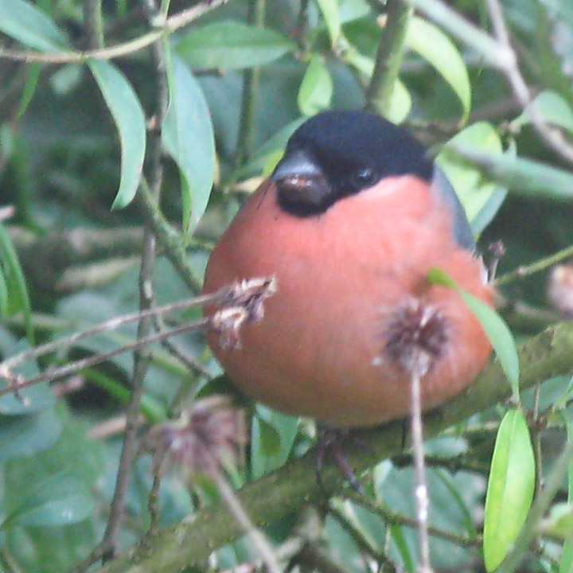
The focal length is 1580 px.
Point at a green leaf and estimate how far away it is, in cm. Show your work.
Pixel: (190, 140)
Opposite edges: (181, 59), (193, 229)
Apparent size = √((193 − 181)² + (229 − 59)²) = 170 px
Real size ≈ 4.4 cm
Depth = focal length × real size ÷ apparent size = 1580 × 4.4 ÷ 170 = 40.9 cm
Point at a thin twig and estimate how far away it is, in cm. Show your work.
Pixel: (146, 290)
Opposite edges: (110, 557), (153, 0)
Apparent size = √((153 − 110)² + (557 − 0)²) = 559 px
Real size ≈ 16.8 cm
Depth = focal length × real size ÷ apparent size = 1580 × 16.8 ÷ 559 = 47.5 cm
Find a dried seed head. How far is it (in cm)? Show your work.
Pixel: (202, 438)
Opposite edges: (157, 453), (244, 422)
Apparent size = √((244 − 157)² + (453 − 422)²) = 92 px
Real size ≈ 2.0 cm
Depth = focal length × real size ÷ apparent size = 1580 × 2.0 ÷ 92 = 34.3 cm
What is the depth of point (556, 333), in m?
0.445
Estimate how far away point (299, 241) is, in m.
0.445
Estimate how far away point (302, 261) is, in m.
0.439
